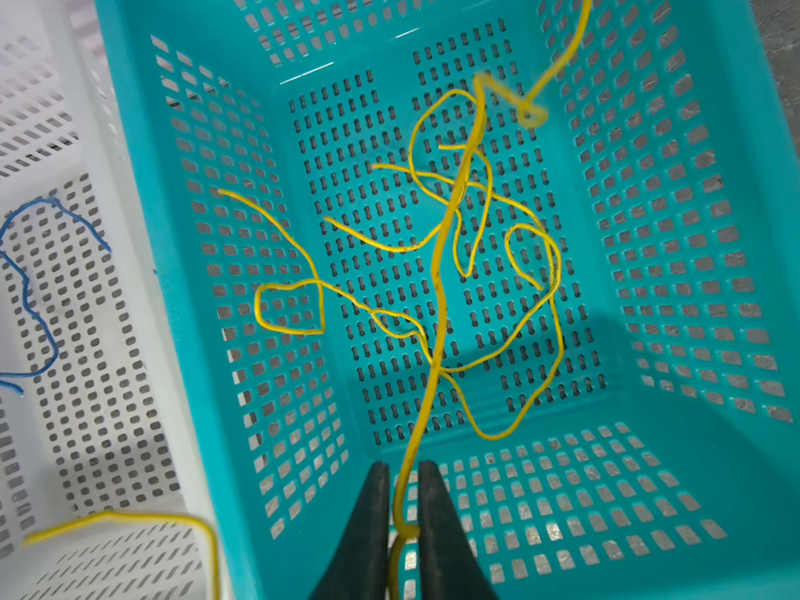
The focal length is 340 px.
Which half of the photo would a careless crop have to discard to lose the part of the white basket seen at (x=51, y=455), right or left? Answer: left
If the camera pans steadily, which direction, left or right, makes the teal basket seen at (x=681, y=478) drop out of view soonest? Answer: left
